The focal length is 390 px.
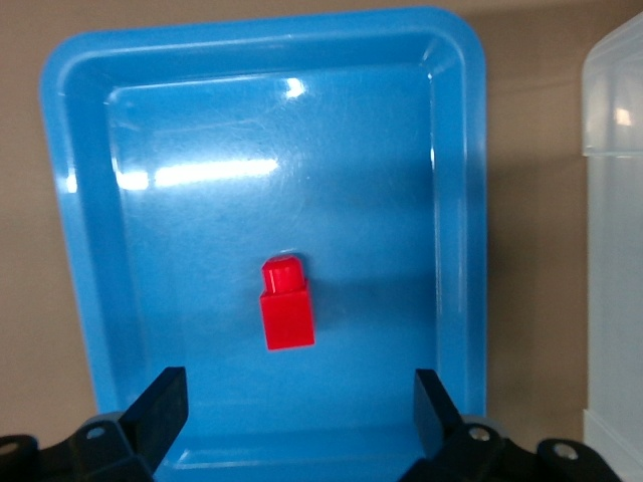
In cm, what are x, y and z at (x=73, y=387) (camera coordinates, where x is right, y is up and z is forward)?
(-18.9, -10.7, 29.0)

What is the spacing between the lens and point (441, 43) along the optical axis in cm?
22.8

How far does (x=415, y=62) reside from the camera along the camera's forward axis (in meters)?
0.25

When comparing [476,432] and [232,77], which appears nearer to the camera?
[476,432]

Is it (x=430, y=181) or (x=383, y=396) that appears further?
(x=383, y=396)

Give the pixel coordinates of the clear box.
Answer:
(618, 251)

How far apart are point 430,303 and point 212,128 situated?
19.4 cm

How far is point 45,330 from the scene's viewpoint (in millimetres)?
283

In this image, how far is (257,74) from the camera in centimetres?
25.2

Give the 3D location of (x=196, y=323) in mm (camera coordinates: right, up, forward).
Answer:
(-93, -57, 282)

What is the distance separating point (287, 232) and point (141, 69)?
0.450ft

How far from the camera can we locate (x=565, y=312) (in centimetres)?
28.4

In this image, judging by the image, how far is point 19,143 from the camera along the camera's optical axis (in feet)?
0.85

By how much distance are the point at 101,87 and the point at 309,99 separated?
0.13m

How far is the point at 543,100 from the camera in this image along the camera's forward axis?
0.26m

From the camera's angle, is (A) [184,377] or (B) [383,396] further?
(B) [383,396]

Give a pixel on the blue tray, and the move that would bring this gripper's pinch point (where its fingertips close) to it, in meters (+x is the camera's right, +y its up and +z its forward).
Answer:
[251, 131], offset (-0.038, 0.138, 0.095)

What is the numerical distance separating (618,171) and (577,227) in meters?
0.05

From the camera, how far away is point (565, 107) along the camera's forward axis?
259 millimetres
